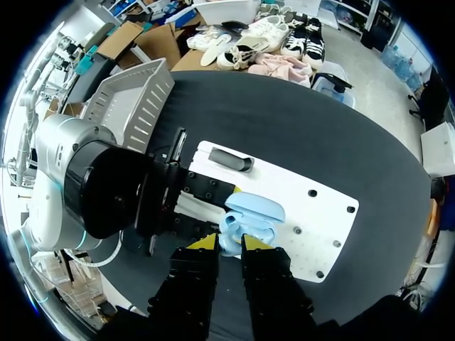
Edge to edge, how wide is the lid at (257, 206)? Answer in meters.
0.016 m
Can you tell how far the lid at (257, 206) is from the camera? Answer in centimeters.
10.7 cm
